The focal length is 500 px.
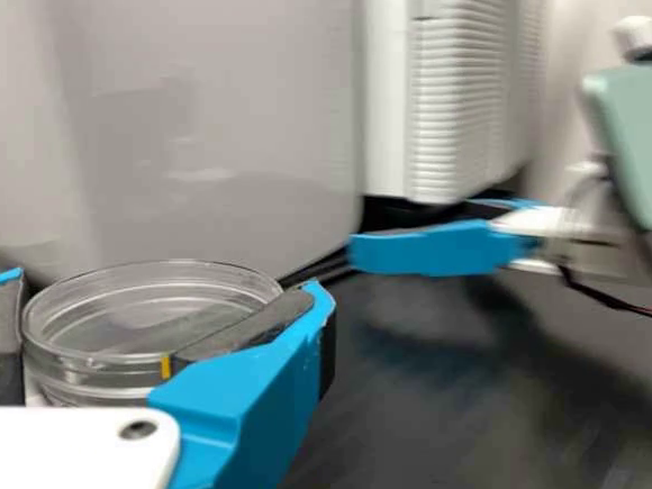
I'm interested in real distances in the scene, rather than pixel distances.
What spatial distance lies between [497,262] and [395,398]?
10.3cm

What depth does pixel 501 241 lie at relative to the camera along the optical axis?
285 mm

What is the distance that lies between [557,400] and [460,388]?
4.2 centimetres

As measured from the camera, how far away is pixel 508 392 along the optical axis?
0.243 meters

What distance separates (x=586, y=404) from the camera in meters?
0.235

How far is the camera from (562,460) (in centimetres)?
20.3

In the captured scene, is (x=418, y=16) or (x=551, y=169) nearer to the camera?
(x=418, y=16)

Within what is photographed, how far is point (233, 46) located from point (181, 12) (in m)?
0.037

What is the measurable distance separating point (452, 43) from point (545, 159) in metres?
0.247

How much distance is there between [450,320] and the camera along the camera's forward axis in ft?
1.003

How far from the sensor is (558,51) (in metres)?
0.527

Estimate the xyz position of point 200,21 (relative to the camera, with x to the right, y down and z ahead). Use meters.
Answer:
(-0.067, -0.118, 0.269)

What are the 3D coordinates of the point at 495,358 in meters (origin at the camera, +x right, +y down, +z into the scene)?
(0.089, 0.060, 0.270)

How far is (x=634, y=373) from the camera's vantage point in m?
0.256

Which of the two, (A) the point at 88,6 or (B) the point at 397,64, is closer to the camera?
(A) the point at 88,6

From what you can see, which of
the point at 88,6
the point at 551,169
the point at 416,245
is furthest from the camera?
the point at 551,169

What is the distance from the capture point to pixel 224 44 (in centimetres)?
28.3

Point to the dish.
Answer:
[150,317]
